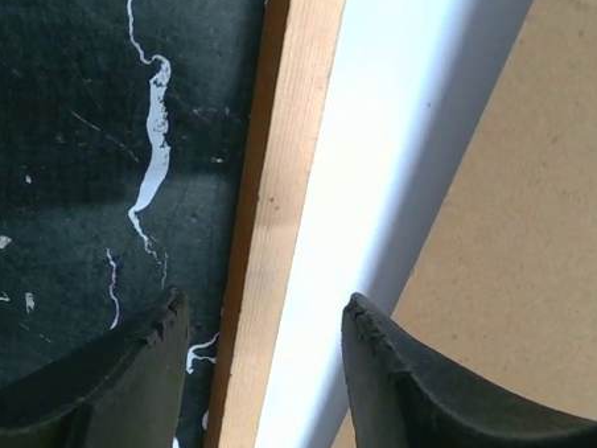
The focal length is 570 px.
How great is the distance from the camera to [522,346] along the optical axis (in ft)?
0.80

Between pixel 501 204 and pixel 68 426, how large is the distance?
0.18 metres

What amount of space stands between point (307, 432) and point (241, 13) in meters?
0.18

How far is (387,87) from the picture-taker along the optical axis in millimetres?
178

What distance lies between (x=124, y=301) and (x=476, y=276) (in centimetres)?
13.2

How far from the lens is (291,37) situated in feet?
0.48

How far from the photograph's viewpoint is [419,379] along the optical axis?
0.282ft

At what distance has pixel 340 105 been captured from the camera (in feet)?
0.57

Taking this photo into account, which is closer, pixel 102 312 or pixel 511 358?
pixel 102 312

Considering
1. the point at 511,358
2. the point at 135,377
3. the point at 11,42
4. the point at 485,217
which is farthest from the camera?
the point at 511,358

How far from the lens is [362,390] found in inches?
4.56

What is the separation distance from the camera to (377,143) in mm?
187

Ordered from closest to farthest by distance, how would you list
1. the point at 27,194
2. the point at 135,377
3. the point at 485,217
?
the point at 135,377 → the point at 27,194 → the point at 485,217

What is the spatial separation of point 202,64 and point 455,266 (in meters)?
0.12

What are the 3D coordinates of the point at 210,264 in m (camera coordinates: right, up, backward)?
(-0.030, -0.014, -0.195)

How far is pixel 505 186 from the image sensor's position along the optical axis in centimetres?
20.5

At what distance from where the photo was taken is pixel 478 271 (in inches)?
8.73

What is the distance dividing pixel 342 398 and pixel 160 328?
0.16 metres

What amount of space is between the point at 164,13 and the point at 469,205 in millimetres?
123

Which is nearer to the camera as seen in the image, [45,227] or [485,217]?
[45,227]

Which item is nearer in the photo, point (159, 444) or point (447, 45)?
point (159, 444)

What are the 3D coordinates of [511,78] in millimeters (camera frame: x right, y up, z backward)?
(68, 47, -186)

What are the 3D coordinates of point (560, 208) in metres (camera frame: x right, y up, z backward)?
(0.095, 0.006, -0.211)
